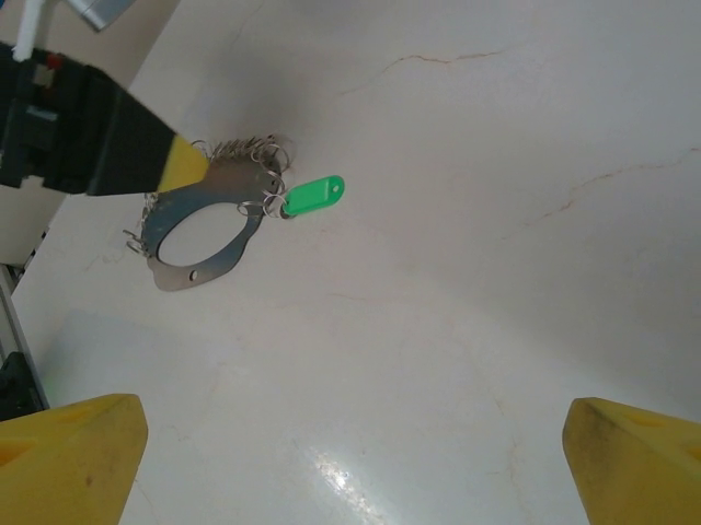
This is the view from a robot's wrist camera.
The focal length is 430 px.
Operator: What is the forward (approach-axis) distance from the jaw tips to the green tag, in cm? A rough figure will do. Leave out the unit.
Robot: 21
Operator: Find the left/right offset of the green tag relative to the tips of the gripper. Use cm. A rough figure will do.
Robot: 2 left
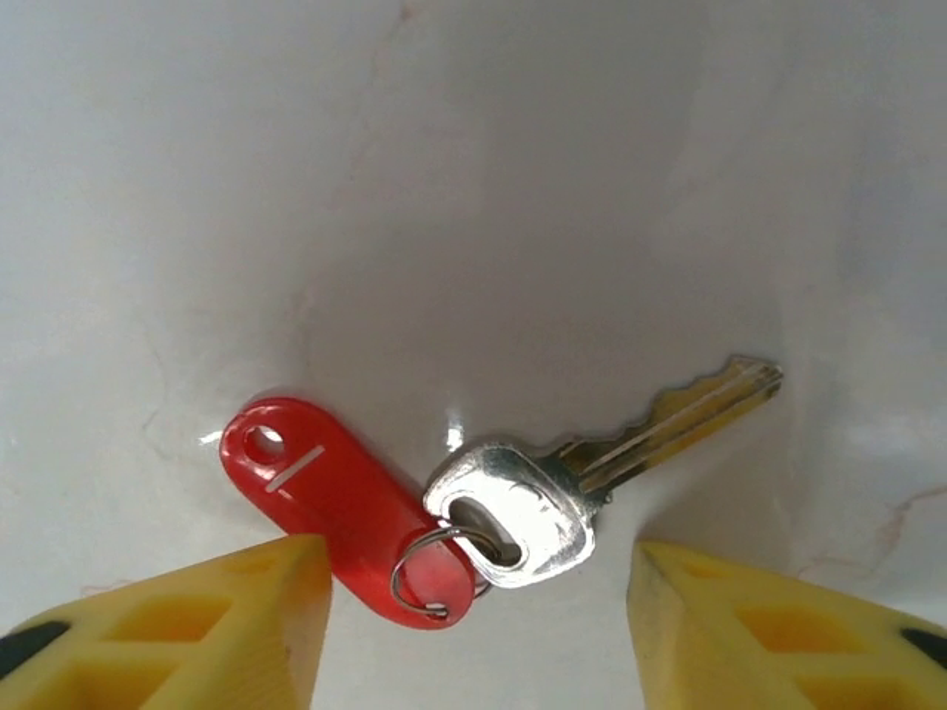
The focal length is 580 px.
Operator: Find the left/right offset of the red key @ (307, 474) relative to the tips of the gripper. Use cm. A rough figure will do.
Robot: 3 left
